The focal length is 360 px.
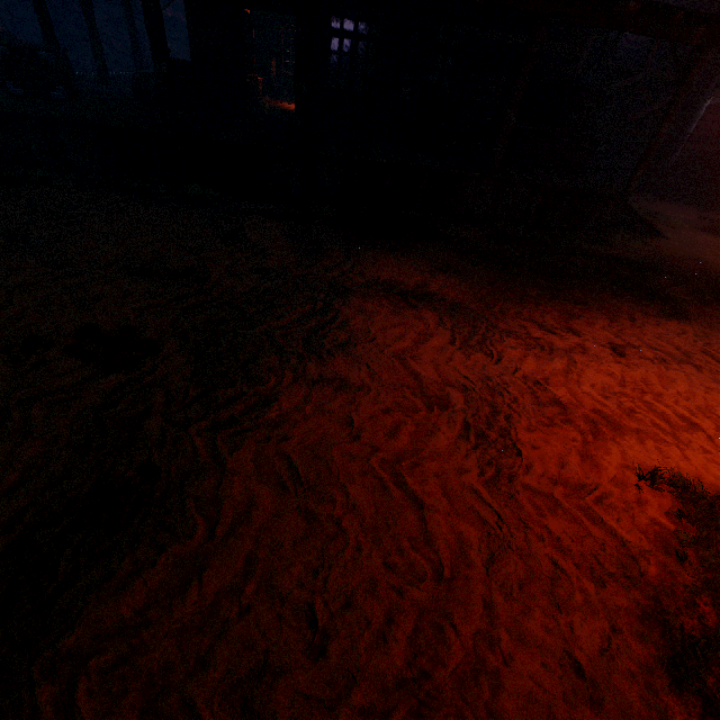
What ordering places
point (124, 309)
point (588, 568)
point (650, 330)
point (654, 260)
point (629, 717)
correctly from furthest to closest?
point (654, 260), point (650, 330), point (124, 309), point (588, 568), point (629, 717)

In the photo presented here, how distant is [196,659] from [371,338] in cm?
299

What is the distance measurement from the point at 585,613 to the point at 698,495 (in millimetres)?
1529

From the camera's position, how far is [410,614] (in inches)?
77.4

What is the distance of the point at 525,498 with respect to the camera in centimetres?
264

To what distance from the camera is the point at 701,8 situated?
40.0 ft

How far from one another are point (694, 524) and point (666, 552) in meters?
0.41

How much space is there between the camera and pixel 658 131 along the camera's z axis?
7195mm

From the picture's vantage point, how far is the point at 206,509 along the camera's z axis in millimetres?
2301

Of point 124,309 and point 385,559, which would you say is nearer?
point 385,559

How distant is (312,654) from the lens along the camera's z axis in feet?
5.94

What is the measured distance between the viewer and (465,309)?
4.82m

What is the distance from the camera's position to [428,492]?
8.43 ft

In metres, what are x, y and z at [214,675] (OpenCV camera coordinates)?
(-0.68, 1.47, 1.68)

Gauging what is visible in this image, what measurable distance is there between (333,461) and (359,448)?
0.25m

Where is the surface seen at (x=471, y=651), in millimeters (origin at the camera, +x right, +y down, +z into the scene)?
(581, 1516, 1869)

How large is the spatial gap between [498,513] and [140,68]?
18.6 m

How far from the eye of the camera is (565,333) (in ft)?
15.2

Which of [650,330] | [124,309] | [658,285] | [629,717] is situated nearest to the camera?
[629,717]

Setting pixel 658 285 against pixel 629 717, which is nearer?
pixel 629 717

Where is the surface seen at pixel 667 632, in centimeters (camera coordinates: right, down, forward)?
(176, 156, 206)

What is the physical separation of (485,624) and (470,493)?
0.81m

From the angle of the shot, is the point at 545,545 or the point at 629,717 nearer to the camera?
the point at 629,717
